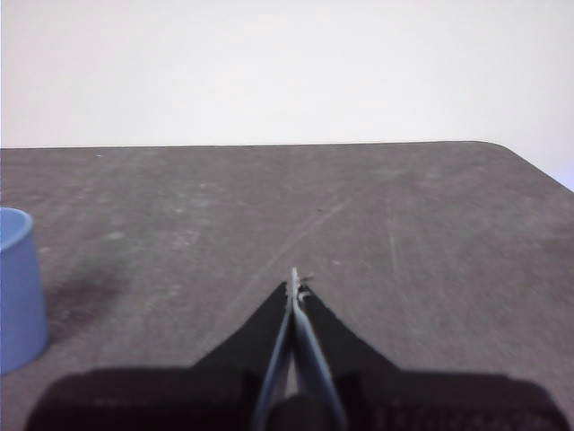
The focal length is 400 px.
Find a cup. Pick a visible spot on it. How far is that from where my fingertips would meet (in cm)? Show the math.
Where the fingertips would meet: pixel (293, 292), depth ≈ 13.4 cm
Cup: pixel (22, 309), depth ≈ 28.0 cm
Forward = object depth − fingertip depth = 28.0 − 13.4 = 14.6 cm
Right of the fingertips ≈ -18.7 cm
Down from the fingertips ≈ 4.0 cm
Total distance = √(forward² + right² + down²) = √(14.6² + (-18.7)² + 4.0²) = 24.1 cm
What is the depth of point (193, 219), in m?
0.511
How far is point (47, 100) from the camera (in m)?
0.724
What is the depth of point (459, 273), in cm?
41.1
